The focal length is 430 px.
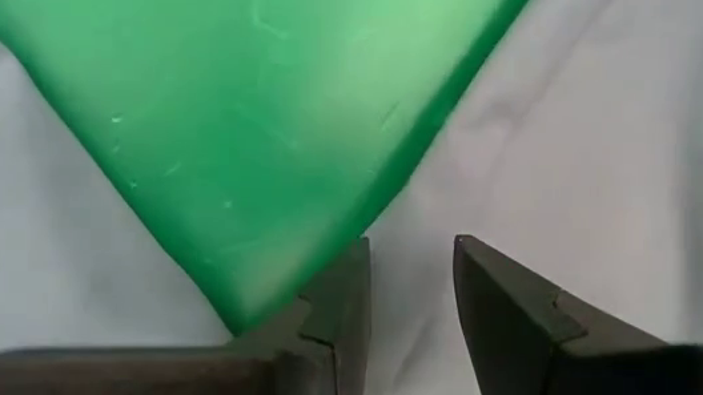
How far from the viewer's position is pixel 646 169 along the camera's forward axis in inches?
5.87

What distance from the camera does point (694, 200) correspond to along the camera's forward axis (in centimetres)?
15.4

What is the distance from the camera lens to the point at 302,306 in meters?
0.070

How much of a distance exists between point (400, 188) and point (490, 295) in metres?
0.058

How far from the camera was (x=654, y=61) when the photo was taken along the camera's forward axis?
0.142m

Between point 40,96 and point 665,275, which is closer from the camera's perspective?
point 40,96

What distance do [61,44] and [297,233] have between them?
0.077m

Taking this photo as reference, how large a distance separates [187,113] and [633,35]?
143 millimetres

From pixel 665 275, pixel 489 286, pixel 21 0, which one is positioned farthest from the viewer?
pixel 665 275

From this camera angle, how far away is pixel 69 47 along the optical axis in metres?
0.110

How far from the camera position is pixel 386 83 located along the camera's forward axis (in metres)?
0.128

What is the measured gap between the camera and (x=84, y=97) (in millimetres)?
113

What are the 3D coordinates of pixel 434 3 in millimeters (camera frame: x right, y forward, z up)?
(25, 126, 57)

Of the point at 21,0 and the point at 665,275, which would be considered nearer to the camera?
the point at 21,0

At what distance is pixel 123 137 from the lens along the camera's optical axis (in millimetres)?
116

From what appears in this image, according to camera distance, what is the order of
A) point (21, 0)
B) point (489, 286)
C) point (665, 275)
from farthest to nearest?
point (665, 275) → point (21, 0) → point (489, 286)

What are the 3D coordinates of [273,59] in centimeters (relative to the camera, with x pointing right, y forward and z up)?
(-2.2, 12.1, 3.9)

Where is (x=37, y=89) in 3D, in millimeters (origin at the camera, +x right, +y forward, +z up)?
(-78, 110, 27)

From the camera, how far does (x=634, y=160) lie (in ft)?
0.484

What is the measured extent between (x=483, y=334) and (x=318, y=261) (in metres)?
0.061

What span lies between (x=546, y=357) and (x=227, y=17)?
10.9cm

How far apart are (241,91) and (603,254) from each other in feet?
0.441

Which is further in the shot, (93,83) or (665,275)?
(665,275)
